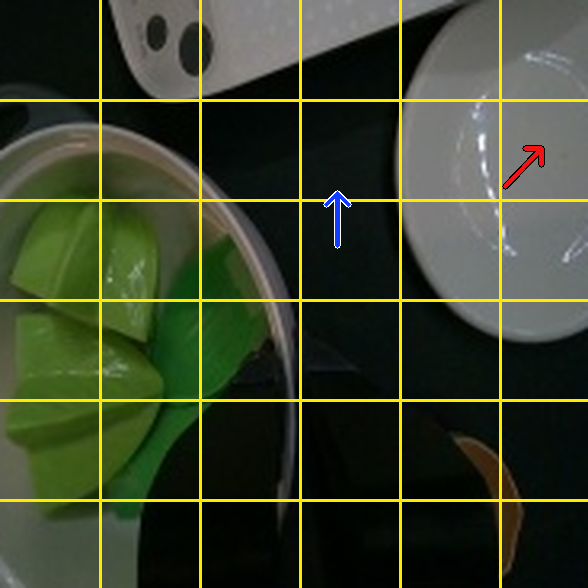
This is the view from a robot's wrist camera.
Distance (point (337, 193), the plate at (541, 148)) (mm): 78
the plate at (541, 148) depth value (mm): 197
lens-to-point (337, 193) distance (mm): 202
